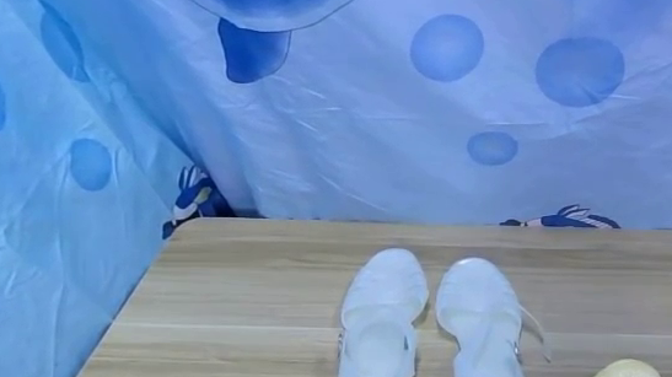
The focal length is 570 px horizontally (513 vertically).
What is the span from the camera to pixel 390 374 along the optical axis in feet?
1.764

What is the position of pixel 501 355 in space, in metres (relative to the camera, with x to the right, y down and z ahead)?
(0.157, 0.183, 0.537)

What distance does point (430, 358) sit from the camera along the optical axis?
606mm

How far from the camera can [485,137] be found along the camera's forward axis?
0.622 meters

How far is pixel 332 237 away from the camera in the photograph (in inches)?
30.54

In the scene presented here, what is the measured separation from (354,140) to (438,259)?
0.200m

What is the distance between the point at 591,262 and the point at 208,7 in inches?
20.13

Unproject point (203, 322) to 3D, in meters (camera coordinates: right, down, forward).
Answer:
(-0.140, 0.167, 0.703)

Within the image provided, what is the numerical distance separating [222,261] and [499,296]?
0.346 meters

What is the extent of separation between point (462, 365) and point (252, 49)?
0.412 metres

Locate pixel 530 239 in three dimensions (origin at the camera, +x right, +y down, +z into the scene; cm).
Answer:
(24.3, 7.3, 70.2)

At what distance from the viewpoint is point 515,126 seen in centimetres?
60.1

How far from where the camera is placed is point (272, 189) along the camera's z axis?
796mm

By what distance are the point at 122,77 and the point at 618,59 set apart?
562 mm

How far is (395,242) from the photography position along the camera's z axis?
754mm

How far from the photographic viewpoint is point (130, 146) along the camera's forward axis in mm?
756

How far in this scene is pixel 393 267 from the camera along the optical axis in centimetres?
68.1
